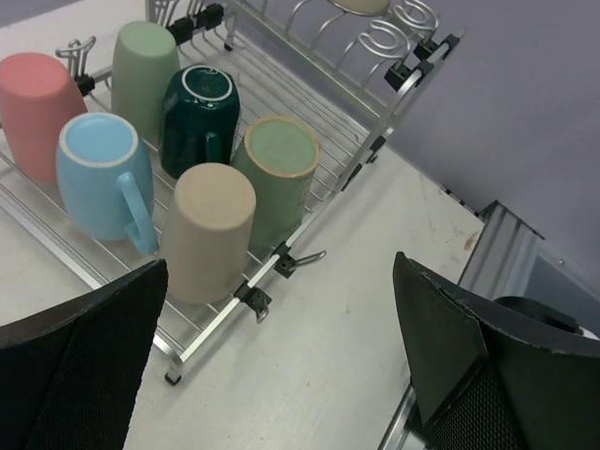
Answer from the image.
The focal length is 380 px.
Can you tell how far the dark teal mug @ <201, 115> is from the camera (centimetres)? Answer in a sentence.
Measured from the camera, the dark teal mug @ <201, 115> is 35.5cm away.

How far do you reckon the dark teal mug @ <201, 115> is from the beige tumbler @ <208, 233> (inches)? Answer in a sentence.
The Euclidean distance from the dark teal mug @ <201, 115> to the beige tumbler @ <208, 233> measures 5.3in.

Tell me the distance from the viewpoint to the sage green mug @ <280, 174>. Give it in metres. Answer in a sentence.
The camera is separated from the sage green mug @ <280, 174> by 0.340m.

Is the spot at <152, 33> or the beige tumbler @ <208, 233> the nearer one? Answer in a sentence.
In the comparison between the spot at <152, 33> and the beige tumbler @ <208, 233>, the closer to the camera is the beige tumbler @ <208, 233>.

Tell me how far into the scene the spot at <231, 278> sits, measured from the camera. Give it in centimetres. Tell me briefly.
The spot at <231, 278> sits 34.5cm from the camera.

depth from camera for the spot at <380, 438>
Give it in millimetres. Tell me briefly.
The camera is separated from the spot at <380, 438> by 407mm.

